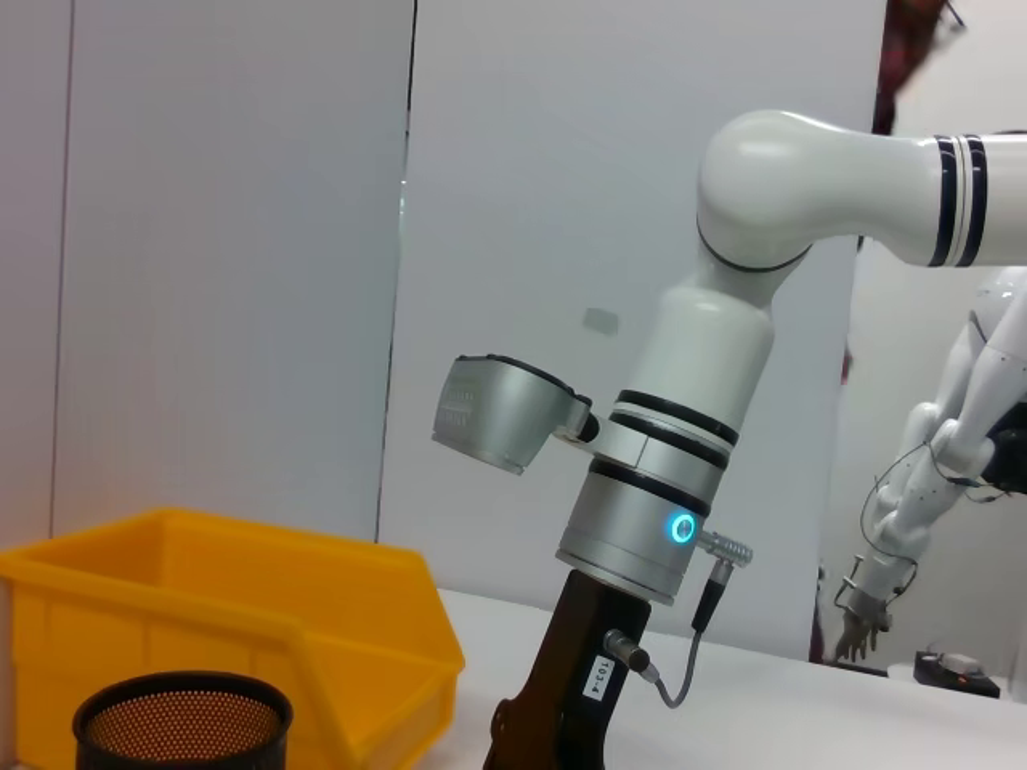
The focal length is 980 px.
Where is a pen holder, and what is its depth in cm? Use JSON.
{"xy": [180, 721], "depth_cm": 42.6}
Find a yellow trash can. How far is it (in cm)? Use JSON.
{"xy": [241, 618], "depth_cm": 46.5}
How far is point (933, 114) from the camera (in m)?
2.561
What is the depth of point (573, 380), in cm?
87.4
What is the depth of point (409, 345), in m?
0.919
